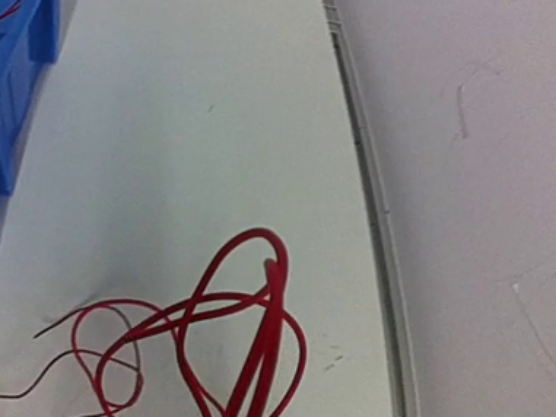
Say whether the spot at (x=48, y=155) is located less than 800 millimetres from the camera that shot this. Reply YES or NO.
Answer: YES.
Say whether the spot at (x=13, y=217) is located less than 450 millimetres from the camera that shot this. Reply YES or NO.
Answer: YES.
Say whether the spot at (x=161, y=302) is located less than 490 millimetres from the camera that shot this. Reply YES or NO.
Answer: YES.
Say whether the spot at (x=399, y=78) is located less than 700 millimetres from the camera that shot this. Reply YES or NO.
Answer: YES.
